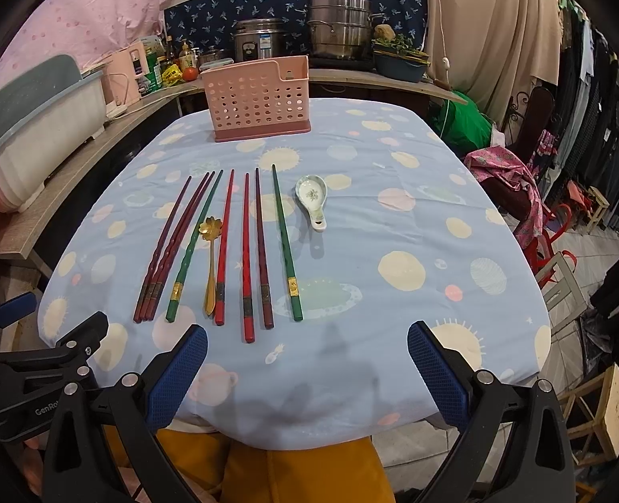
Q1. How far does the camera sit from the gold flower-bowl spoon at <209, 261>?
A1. 239mm

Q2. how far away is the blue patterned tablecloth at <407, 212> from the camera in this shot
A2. 276mm

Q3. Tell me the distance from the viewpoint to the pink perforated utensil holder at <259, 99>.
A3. 365mm

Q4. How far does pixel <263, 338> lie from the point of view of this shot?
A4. 187mm

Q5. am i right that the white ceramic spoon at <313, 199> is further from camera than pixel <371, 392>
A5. Yes

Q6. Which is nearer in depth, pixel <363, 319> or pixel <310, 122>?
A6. Pixel <363, 319>

